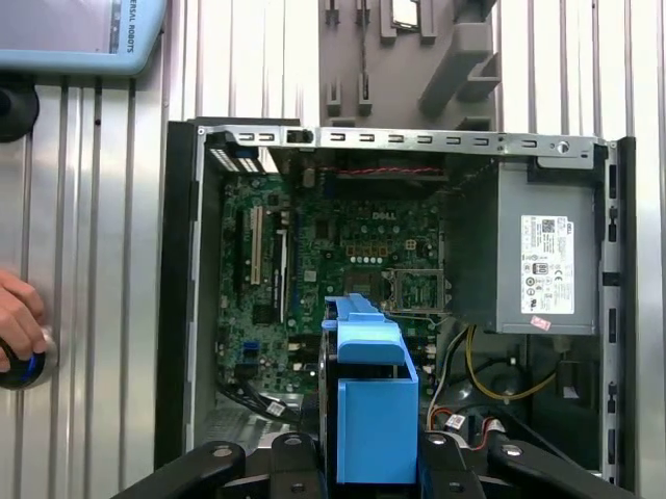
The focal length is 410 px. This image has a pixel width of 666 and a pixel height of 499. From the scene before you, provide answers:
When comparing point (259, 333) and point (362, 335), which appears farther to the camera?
point (259, 333)

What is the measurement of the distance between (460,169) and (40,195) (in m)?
0.473

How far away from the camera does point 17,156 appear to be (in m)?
0.484

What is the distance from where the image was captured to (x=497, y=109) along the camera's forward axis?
1.623 ft

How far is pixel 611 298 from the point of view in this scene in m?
0.315

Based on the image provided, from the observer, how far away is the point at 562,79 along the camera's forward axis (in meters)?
0.497

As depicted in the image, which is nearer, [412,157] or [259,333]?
[412,157]

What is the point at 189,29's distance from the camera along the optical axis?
1.620 ft

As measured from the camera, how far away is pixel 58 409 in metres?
0.472

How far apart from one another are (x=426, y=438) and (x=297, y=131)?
0.819ft

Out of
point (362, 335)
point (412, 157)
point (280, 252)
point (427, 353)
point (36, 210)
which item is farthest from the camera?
point (36, 210)

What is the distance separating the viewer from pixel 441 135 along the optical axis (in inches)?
12.30

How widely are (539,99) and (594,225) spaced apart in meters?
0.240

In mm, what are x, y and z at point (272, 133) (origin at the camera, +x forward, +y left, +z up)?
(311, 44, 91)

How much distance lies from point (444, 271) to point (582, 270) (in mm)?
148

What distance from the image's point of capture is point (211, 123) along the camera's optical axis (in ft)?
1.078

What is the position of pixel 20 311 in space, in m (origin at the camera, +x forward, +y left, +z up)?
(0.426, 0.323, -0.060)

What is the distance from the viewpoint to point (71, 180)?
0.484 metres

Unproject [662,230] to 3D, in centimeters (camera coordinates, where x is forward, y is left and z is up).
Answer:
(49.0, -39.8, 2.9)

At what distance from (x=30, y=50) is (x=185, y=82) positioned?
16.9 cm

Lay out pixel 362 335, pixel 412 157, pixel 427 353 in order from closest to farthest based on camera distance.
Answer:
pixel 362 335 < pixel 412 157 < pixel 427 353

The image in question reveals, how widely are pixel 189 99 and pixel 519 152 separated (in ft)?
1.227

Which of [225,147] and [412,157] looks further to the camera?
[225,147]
